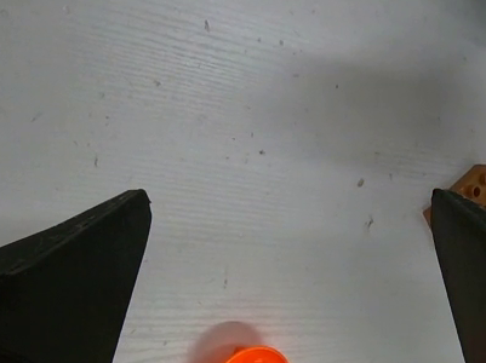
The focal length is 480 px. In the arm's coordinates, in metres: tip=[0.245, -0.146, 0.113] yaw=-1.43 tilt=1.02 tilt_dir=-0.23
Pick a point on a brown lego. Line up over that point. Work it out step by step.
Brown lego: at (475, 186)
Spot straight below the gripper: (188, 186)
Gap right in the picture ≈ 0.201 m
Gap up in the picture ≈ -0.006 m
Picture right, in the arm's axes = (cos(yaw), sin(yaw)) = (cos(-1.43), sin(-1.43)) = (0.140, -0.990)
Picture up, in the arm's axes = (-sin(yaw), cos(yaw)) = (0.990, 0.140)
Move = gap right * picture right + gap up * picture up = 0.201 * (0.140, -0.990) + (-0.006) * (0.990, 0.140) = (0.022, -0.200) m
Goal = tip + move = (0.245, -0.146) + (0.022, -0.200) = (0.267, -0.346) m
Distance to move = sqrt(0.022^2 + (-0.200)^2) = 0.201 m
Lined up to begin with (within 0.02 m)? 0.201 >= 0.02, so no
